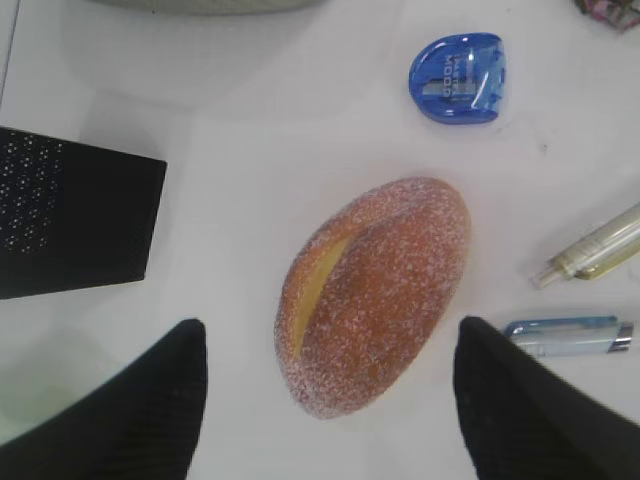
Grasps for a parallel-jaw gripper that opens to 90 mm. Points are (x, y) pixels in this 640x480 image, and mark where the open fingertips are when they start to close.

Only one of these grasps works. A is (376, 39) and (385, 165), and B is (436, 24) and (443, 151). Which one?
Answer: B

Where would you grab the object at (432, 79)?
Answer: [[389, 90], [533, 78]]

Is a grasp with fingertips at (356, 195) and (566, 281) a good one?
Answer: No

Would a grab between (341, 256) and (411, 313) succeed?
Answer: No

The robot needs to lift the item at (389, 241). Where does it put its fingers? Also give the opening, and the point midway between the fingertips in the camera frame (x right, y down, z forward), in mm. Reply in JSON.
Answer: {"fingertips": [[286, 252], [456, 352]], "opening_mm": 84, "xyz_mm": [19, 32, 211]}

